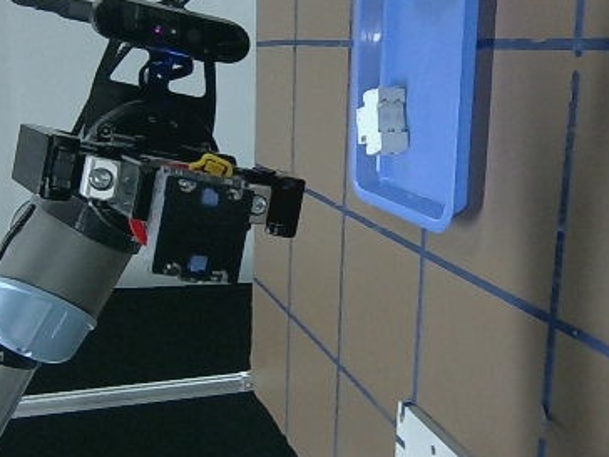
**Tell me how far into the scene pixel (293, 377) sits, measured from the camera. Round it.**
138 cm

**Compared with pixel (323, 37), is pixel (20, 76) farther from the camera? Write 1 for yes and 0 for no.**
1

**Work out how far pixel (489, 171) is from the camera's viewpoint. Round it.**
77 cm

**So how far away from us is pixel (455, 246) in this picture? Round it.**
84 cm

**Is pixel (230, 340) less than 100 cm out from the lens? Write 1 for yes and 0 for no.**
0

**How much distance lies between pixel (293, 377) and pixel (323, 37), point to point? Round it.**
59 cm

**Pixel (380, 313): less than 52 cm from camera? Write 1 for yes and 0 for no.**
0

